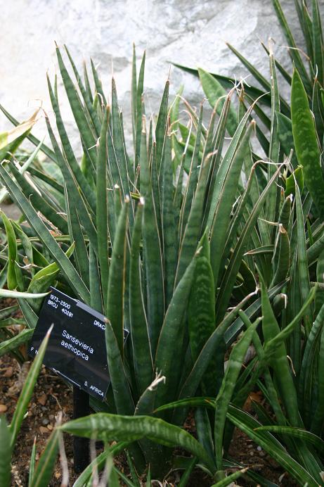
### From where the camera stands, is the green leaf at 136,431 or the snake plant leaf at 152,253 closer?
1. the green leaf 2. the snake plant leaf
1. the green leaf

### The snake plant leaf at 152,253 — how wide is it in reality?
0.018 m.

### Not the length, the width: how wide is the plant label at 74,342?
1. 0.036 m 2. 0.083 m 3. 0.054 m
2. 0.083 m

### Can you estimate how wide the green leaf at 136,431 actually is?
0.022 m.

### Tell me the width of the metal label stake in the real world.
0.016 m.

